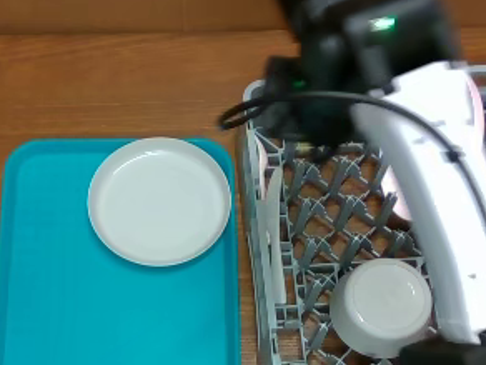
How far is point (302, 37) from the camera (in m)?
0.605
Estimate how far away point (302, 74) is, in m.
0.623
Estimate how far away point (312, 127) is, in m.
0.661
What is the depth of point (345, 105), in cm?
53.5
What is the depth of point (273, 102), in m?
0.666
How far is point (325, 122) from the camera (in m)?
0.637
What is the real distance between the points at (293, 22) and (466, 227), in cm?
21.1
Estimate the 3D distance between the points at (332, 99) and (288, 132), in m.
0.090
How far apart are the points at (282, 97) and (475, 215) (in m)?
0.237
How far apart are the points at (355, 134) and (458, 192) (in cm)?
19.6
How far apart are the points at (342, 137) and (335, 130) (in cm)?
0.8
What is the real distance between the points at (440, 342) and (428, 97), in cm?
18.1
